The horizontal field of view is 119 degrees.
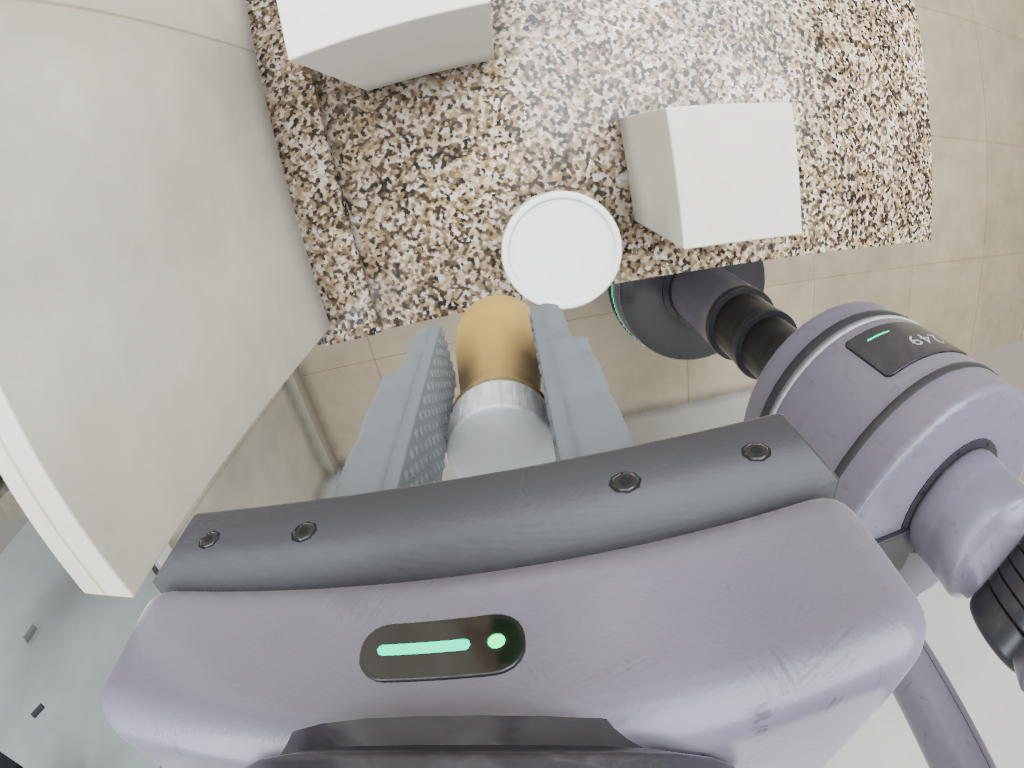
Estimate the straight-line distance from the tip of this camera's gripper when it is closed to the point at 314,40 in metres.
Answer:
0.232

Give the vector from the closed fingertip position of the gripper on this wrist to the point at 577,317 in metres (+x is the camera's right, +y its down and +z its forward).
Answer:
(0.208, -0.189, 1.307)

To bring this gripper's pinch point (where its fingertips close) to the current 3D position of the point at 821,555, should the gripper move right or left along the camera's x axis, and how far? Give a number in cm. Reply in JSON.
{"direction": "right", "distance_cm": 4.4}

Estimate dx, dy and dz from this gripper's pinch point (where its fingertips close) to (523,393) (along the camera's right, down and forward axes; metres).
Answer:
(0.011, 0.018, -0.036)

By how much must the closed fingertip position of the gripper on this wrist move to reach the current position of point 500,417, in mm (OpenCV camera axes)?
(4, 24, -43)

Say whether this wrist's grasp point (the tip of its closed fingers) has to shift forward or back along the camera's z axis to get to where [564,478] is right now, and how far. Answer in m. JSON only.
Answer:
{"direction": "back", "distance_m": 0.113}

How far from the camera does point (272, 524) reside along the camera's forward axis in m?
0.075

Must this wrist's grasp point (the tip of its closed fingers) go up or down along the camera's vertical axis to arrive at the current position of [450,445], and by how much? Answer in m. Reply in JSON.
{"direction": "down", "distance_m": 0.033}

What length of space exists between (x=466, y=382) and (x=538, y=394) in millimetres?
31

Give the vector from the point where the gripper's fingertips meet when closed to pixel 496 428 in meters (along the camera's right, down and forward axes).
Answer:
(0.003, 0.028, -0.041)

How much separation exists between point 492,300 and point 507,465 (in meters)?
0.092

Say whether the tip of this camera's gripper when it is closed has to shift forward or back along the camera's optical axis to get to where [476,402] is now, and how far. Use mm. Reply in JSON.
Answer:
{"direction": "back", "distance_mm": 41}

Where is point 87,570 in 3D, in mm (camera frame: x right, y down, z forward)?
(-219, 96, 175)

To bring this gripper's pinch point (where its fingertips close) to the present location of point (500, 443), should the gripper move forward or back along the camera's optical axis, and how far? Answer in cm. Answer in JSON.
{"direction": "back", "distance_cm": 3.9}

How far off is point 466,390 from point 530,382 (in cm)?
2.4

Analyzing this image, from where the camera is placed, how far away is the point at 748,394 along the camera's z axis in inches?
62.85

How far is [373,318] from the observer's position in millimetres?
518

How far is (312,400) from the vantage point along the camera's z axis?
1600 mm

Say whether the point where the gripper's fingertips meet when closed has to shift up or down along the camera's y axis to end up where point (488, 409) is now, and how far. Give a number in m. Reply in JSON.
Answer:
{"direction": "down", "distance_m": 0.022}

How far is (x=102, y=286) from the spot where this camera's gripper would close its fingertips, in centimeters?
21.8
